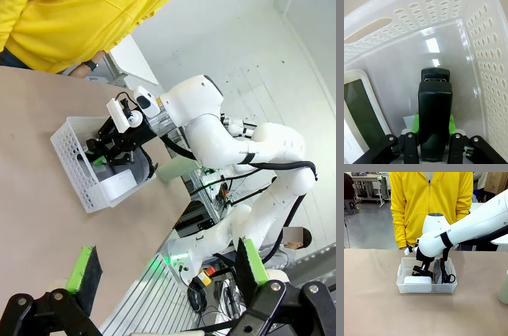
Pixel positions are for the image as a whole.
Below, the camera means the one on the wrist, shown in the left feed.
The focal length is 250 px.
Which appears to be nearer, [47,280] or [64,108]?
[47,280]

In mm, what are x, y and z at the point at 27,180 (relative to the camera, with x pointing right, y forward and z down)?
(-264, 428, 23)

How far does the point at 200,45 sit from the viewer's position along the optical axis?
9.099 ft

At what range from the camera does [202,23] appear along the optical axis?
8.090 ft

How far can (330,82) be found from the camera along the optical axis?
2347 mm

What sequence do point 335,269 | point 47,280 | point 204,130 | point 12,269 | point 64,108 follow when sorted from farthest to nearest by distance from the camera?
point 335,269
point 64,108
point 204,130
point 47,280
point 12,269

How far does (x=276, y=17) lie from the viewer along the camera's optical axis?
7.881 feet

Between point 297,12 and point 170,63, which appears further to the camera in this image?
point 170,63

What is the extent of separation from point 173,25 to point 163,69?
0.677 meters

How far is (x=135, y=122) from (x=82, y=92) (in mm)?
326

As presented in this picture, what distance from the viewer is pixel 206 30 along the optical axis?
261.7 centimetres

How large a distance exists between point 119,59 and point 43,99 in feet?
2.497

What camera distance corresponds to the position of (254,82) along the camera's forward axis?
270.0cm

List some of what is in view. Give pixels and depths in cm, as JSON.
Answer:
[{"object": "basket", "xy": [79, 168], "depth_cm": 51.4}]

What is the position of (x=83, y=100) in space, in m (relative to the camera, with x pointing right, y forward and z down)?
(-0.257, 0.733, -0.209)

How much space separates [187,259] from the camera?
3.327 feet

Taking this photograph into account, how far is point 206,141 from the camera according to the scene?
0.568 m

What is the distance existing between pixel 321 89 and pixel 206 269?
96.84 inches
